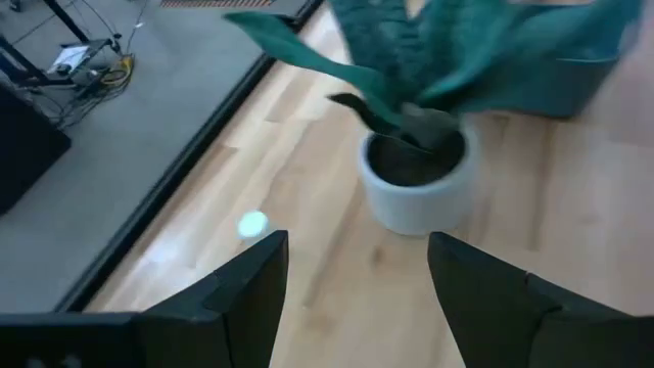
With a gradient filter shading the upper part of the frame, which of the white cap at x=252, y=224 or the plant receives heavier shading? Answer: the plant
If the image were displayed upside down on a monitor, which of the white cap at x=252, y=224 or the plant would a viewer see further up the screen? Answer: the white cap
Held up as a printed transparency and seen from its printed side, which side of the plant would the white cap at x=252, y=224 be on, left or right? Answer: left
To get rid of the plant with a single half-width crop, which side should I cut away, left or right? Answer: right
